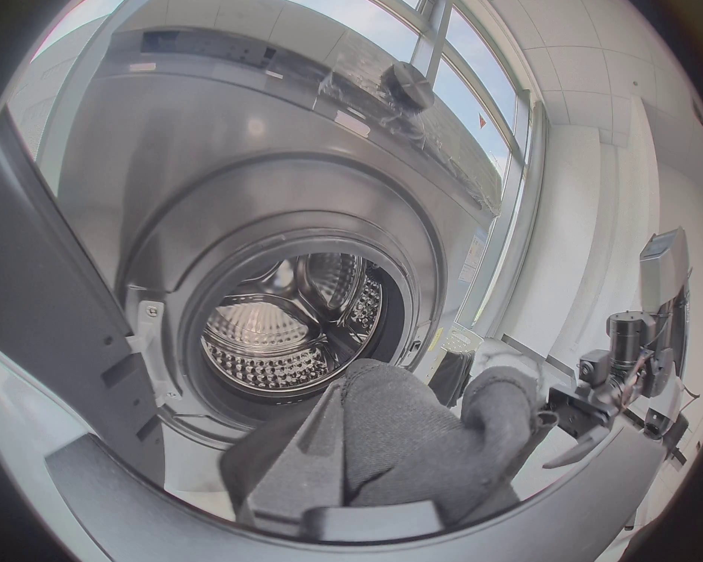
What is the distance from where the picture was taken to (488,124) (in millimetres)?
1123

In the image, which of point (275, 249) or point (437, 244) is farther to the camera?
point (437, 244)

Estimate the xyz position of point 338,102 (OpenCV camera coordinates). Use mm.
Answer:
(-11, -153, 128)

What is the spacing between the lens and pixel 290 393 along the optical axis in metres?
0.328

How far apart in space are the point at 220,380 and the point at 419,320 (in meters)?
0.335

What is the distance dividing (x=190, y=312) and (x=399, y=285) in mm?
238

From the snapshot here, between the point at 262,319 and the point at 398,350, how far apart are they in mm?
368

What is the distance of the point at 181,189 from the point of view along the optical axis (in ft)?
0.342

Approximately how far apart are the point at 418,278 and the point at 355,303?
344mm

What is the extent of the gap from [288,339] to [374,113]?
0.572 metres

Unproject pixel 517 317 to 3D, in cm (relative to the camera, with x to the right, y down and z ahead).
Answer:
(186.3, 41.2, 174.3)

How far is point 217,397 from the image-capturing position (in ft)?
0.619

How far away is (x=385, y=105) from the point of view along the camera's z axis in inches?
5.54

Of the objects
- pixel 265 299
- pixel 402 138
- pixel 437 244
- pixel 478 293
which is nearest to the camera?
pixel 402 138

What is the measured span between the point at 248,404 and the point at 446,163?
448mm

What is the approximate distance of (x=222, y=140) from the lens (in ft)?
0.341

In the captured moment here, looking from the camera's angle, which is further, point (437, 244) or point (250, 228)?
point (437, 244)

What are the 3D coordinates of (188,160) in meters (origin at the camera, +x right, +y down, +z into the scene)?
(-0.117, -0.087, 0.098)

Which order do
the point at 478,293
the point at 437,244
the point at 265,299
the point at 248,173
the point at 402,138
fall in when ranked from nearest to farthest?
the point at 248,173
the point at 402,138
the point at 437,244
the point at 265,299
the point at 478,293

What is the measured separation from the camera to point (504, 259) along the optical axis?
1.685 meters

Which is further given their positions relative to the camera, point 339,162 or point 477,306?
point 477,306

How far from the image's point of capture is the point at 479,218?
0.291 meters

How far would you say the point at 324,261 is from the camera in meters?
0.538
